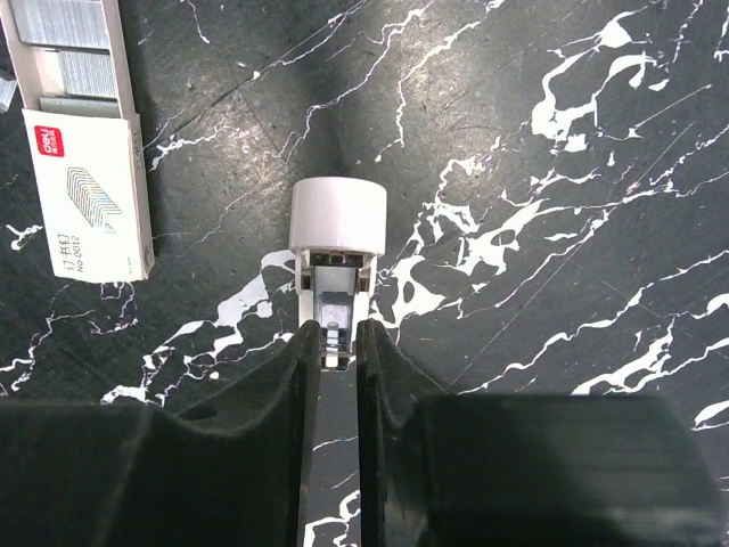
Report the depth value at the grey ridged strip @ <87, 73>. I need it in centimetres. 13.3 centimetres.
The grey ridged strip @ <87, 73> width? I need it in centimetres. 1.6 centimetres.
